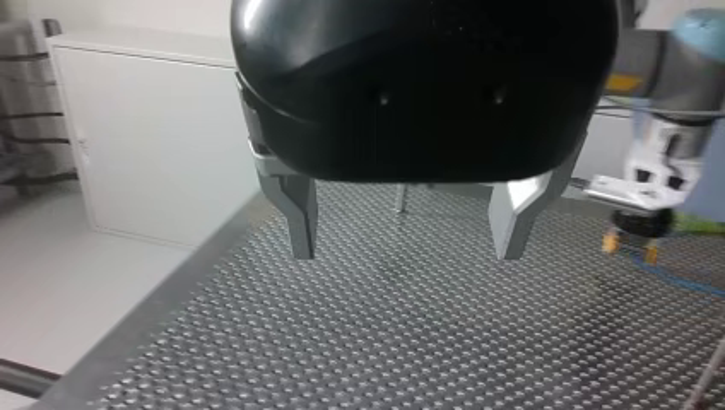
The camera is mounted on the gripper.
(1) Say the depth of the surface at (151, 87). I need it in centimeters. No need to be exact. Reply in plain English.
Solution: In camera coordinates, the surface at (151, 87) has a depth of 158 centimeters.
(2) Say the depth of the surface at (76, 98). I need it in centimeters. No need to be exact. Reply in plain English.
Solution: In camera coordinates, the surface at (76, 98) has a depth of 167 centimeters.
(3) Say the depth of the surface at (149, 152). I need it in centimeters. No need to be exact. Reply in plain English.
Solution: In camera coordinates, the surface at (149, 152) has a depth of 170 centimeters.
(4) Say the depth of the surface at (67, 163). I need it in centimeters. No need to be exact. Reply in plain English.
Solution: In camera coordinates, the surface at (67, 163) has a depth of 214 centimeters.
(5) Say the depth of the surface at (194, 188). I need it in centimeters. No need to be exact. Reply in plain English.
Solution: In camera coordinates, the surface at (194, 188) has a depth of 173 centimeters.
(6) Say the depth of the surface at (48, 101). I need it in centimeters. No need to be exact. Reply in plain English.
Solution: In camera coordinates, the surface at (48, 101) has a depth of 199 centimeters.
